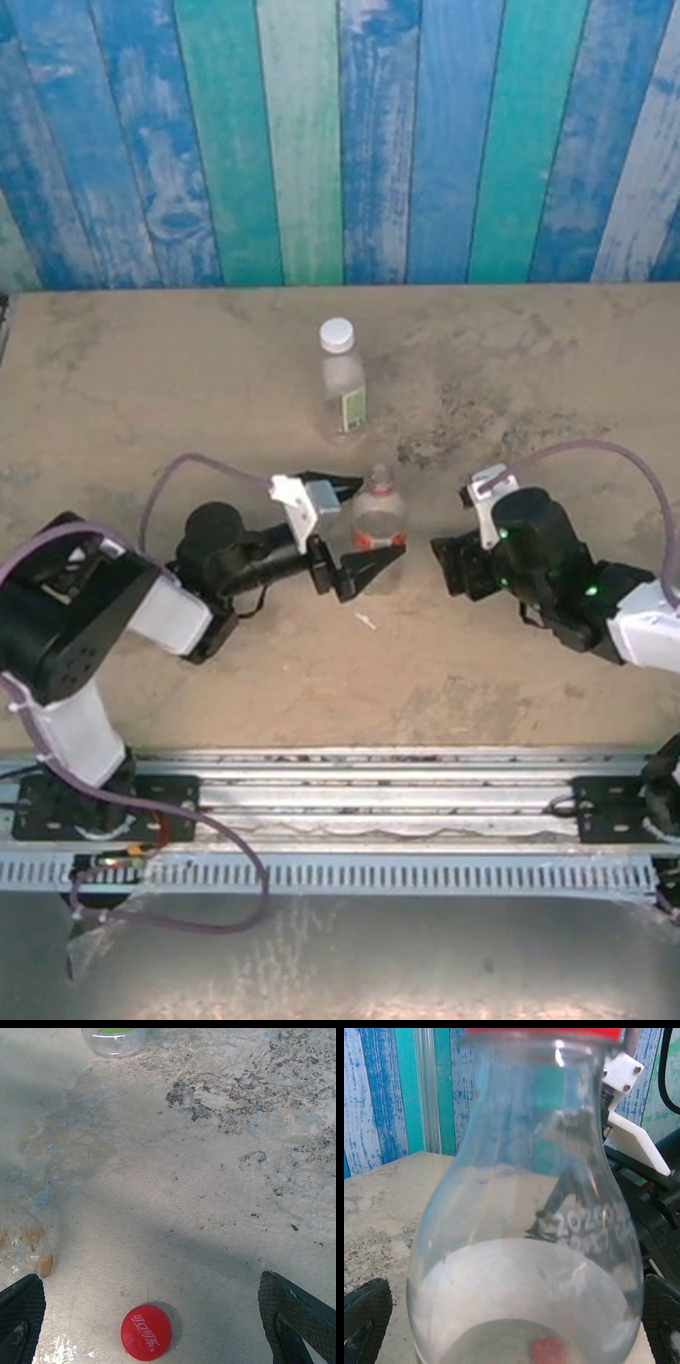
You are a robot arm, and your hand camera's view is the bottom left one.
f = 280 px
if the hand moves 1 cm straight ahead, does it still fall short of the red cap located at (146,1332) yes
